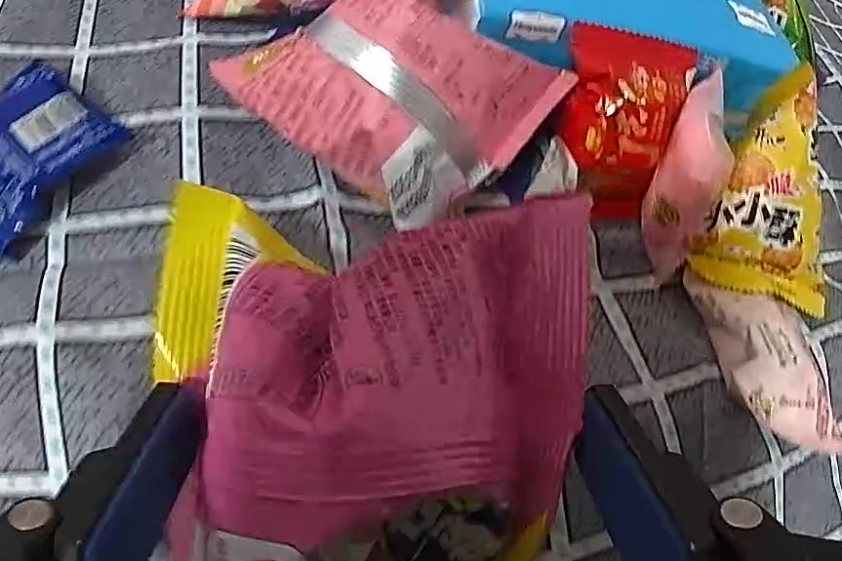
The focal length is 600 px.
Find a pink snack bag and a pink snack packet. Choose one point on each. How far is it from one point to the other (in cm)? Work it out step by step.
Pink snack bag: pixel (698, 162), depth ≈ 16.3 cm
Pink snack packet: pixel (388, 92), depth ≈ 15.5 cm
Difference in the image plane ≈ 9.5 cm
Depth difference = 16.3 - 15.5 = 0.8 cm
Straight-line distance = sqrt(difference in the image plane^2 + depth difference^2) = sqrt(9.5^2 + 0.8^2) = 9.5 cm
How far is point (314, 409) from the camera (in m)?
0.103
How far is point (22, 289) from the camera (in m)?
0.145
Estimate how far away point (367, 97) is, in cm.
15.8
